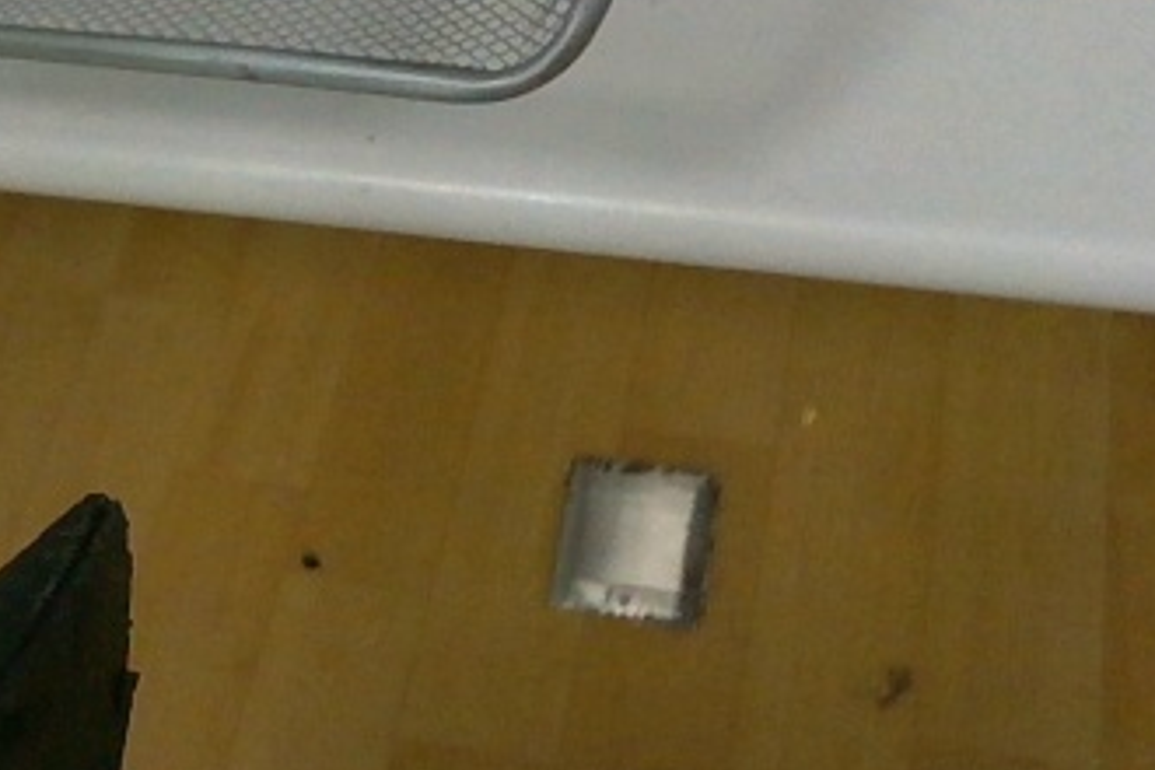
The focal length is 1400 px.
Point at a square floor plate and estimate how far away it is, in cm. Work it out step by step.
Location: (638, 540)
Edges: (625, 617), (645, 468)
Size in the image = √((645 − 625)² + (617 − 468)²) = 150 px
True size ≈ 11.6 cm
Distance = focal length × true size / size in the image = 1400 × 11.6 / 150 = 108.3 cm
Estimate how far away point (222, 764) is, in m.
1.042
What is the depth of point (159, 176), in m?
0.368
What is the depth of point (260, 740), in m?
1.046
